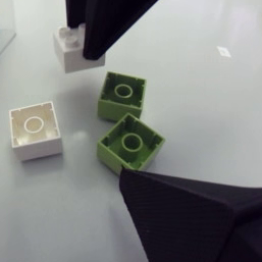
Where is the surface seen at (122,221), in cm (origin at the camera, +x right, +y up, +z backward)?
(-0.2, -5.6, -13.7)

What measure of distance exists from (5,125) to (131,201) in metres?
0.118

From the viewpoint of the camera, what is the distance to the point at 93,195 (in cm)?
14.4

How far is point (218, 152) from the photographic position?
0.178m

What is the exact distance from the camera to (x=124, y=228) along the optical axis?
0.135 m

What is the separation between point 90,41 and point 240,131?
14.9cm

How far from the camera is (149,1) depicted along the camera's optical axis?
0.115m

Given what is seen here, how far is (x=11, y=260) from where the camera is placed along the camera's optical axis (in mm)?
110

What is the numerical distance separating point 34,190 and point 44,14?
233 mm

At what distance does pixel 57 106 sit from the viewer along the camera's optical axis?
17.7 cm

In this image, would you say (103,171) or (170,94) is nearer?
(103,171)

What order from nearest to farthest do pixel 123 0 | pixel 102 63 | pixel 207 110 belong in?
pixel 123 0 < pixel 102 63 < pixel 207 110

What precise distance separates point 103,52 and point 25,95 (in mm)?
83

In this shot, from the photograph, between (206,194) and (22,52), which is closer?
(206,194)

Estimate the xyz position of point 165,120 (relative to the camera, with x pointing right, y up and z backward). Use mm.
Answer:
(28, 8, -186)

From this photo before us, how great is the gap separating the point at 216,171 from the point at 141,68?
0.380ft

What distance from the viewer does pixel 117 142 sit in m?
0.154

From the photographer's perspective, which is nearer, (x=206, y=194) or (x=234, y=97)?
(x=206, y=194)

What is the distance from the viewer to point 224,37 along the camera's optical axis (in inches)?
11.12

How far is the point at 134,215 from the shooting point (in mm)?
101

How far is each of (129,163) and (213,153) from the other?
2.89 inches

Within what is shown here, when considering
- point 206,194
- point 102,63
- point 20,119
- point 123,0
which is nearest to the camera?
point 206,194

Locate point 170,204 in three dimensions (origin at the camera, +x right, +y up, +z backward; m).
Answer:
(0.015, -0.024, -0.076)
